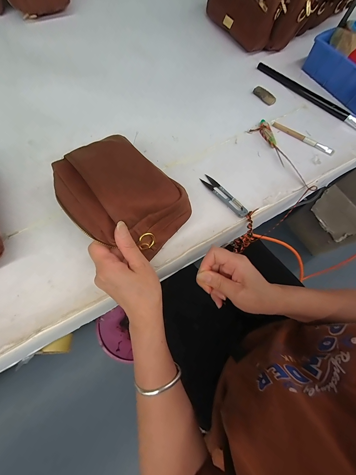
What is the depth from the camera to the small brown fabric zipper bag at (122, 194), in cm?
29.0
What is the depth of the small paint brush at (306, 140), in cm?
41.2
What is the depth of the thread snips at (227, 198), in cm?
36.4
